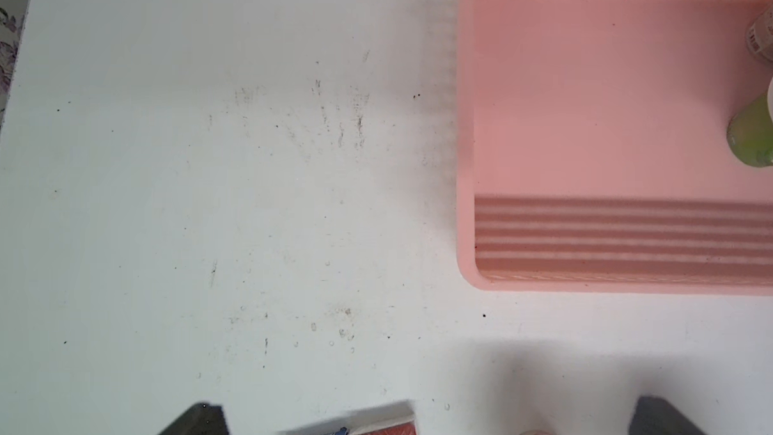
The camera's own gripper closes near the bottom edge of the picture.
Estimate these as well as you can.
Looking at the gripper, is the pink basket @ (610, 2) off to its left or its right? right
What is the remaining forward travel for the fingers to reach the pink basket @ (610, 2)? roughly 34.6 cm
